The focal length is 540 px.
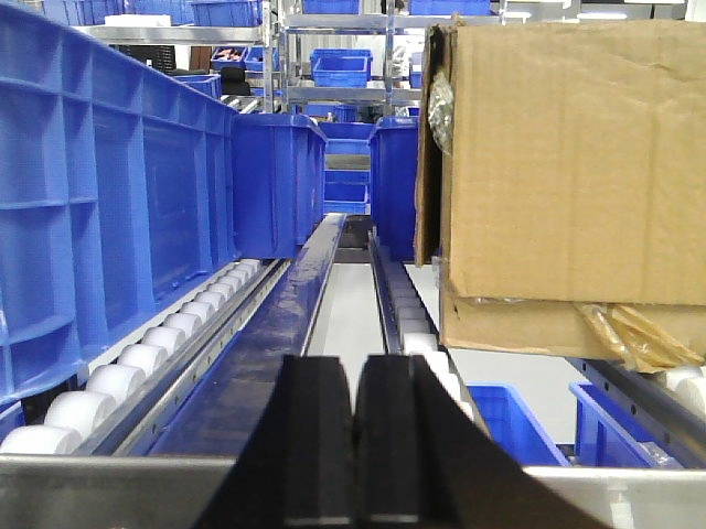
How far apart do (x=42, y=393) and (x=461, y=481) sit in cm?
27.6

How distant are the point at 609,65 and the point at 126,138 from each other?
0.969 ft

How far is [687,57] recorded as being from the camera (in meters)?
0.316

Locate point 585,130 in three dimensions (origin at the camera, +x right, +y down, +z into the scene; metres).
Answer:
(0.138, -0.070, 0.326)

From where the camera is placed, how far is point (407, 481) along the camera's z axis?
0.075 meters

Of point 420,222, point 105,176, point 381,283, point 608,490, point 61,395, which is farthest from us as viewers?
point 381,283

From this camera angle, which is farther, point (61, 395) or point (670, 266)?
point (670, 266)

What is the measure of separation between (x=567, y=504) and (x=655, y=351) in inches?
12.66

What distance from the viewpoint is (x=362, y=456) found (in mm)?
79

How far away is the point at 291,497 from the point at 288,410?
0.021 metres

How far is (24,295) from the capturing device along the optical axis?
25.8cm

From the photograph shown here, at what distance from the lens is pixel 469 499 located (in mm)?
66

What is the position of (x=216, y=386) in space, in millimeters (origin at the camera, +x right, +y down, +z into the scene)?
(-70, 72, 285)

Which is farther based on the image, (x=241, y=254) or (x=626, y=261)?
(x=241, y=254)

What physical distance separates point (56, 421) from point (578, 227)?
1.000ft

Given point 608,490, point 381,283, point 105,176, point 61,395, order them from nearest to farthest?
point 608,490 → point 61,395 → point 105,176 → point 381,283

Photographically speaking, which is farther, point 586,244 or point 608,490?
point 586,244

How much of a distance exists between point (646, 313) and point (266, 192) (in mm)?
423

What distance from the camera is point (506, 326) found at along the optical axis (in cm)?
35.7

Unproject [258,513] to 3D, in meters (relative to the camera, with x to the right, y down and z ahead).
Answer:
(-0.011, 0.032, 0.066)

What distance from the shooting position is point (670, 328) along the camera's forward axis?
34.4cm

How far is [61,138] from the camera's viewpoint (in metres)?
0.271

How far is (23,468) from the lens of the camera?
20.7cm
